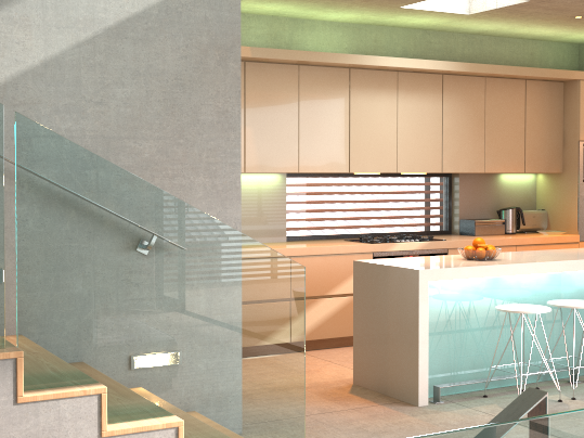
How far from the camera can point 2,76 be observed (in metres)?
4.92

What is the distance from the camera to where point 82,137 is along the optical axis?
5.13 m

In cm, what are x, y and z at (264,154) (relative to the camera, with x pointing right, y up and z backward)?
(-23, 55, -821)

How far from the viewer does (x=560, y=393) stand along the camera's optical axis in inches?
252

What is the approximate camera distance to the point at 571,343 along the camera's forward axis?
7.16 metres

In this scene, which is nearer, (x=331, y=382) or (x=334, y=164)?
(x=331, y=382)

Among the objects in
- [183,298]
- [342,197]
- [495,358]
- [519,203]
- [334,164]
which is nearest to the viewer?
[183,298]

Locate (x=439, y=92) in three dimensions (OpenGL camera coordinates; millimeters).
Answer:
(1404, 1203, -9072)

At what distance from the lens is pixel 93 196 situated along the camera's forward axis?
3.82 m

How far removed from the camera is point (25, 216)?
369cm

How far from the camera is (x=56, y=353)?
3.77 m

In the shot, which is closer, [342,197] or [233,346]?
[233,346]

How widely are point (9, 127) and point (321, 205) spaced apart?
4.54 m

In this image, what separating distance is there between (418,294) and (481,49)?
4349mm

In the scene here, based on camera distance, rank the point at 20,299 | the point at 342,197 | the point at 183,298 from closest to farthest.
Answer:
the point at 20,299
the point at 183,298
the point at 342,197

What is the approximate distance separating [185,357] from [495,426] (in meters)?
2.14

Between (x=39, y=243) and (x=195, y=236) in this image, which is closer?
(x=39, y=243)

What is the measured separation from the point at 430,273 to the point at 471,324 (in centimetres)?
65

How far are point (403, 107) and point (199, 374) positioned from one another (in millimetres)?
5295

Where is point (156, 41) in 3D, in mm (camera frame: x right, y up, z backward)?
(-751, 983, -5311)

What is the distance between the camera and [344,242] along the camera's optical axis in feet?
28.7

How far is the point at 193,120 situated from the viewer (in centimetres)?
544

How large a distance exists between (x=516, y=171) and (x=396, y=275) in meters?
3.58
